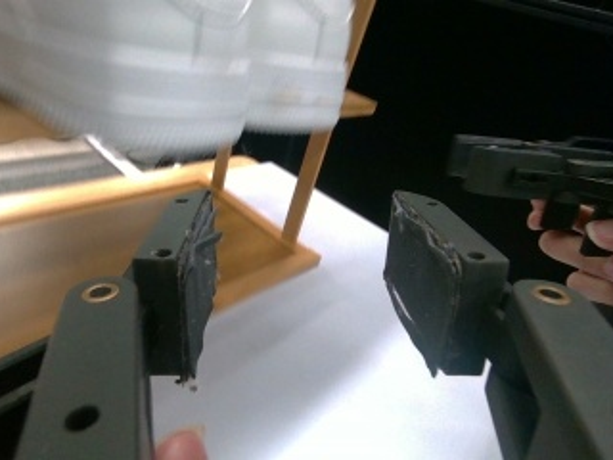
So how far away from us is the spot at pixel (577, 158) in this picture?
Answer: 23.6 cm
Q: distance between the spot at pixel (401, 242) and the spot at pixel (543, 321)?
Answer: 4.1 cm
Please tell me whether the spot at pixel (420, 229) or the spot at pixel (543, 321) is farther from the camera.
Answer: The spot at pixel (420, 229)
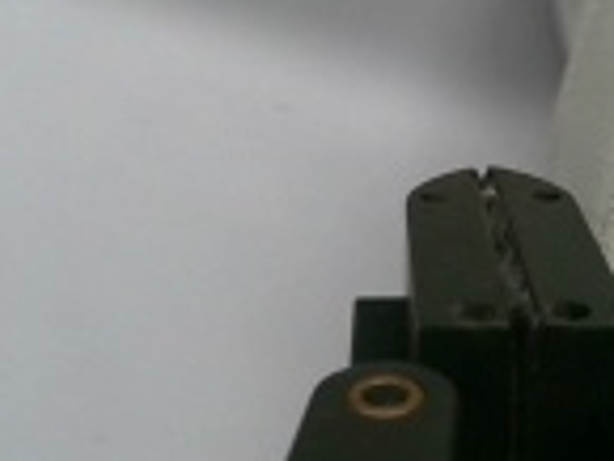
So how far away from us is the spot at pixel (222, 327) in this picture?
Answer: 20.2 cm
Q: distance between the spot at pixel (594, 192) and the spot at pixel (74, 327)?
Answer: 12.8 cm
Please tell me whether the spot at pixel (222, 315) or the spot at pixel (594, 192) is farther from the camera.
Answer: The spot at pixel (222, 315)
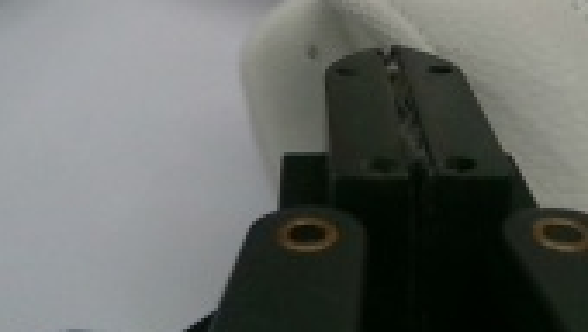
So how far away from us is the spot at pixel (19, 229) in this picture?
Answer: 23.4 cm
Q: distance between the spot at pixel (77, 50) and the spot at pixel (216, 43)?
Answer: 5.2 cm
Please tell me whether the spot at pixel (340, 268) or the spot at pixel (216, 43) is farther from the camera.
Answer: The spot at pixel (216, 43)
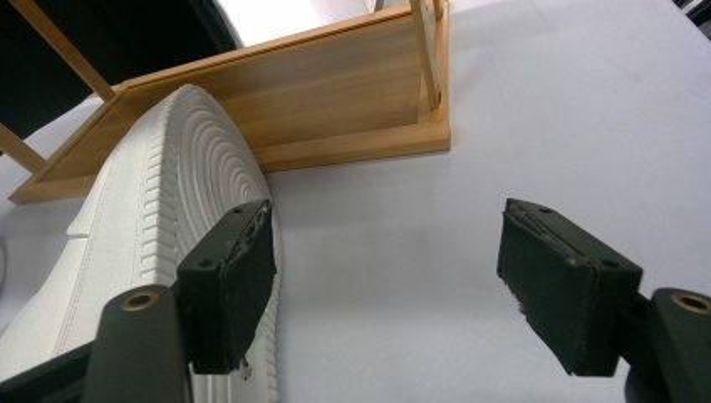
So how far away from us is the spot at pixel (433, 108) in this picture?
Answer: 25.7 cm
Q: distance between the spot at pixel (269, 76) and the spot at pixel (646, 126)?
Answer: 33.1 cm
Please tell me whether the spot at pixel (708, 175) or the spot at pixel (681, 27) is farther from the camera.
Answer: The spot at pixel (681, 27)
